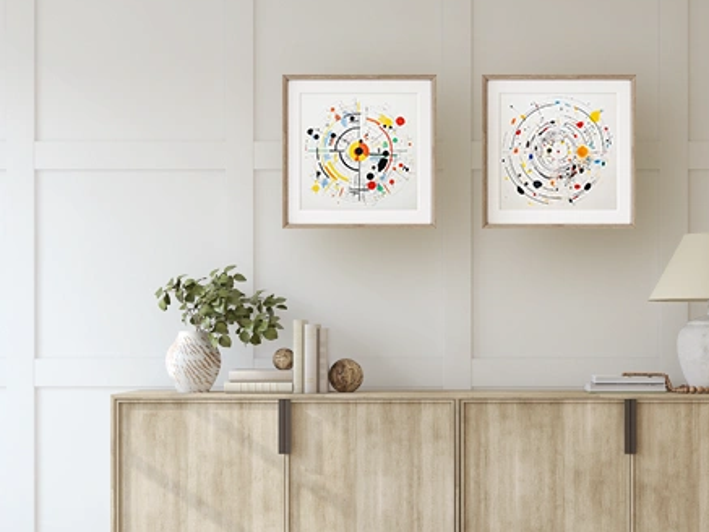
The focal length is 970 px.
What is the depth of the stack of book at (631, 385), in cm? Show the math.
Edges: (586, 383), (666, 384)
Actual size: about 26.9 cm
Size in the image = sqrt((666 - 586)^2 + (384 - 383)^2) = 80 px
Distance from the camera = focal length * actual size / size in the image = 970 * 26.9 / 80 = 326.2 cm
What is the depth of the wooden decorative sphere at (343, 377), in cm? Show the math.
Edges: (327, 376), (364, 376)
Actual size: about 12.2 cm
Size in the image = 364 - 327 = 37 px
Distance from the camera = focal length * actual size / size in the image = 970 * 12.2 / 37 = 319.8 cm
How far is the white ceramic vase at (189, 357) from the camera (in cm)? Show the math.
Edges: (192, 329), (192, 393)
Actual size: about 21.4 cm
Size in the image = 393 - 329 = 64 px
Distance from the camera = focal length * actual size / size in the image = 970 * 21.4 / 64 = 324.3 cm
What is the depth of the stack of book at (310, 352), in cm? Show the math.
Edges: (310, 322), (310, 393)
Actual size: about 23.4 cm
Size in the image = 393 - 322 = 71 px
Distance from the camera = focal length * actual size / size in the image = 970 * 23.4 / 71 = 319.7 cm
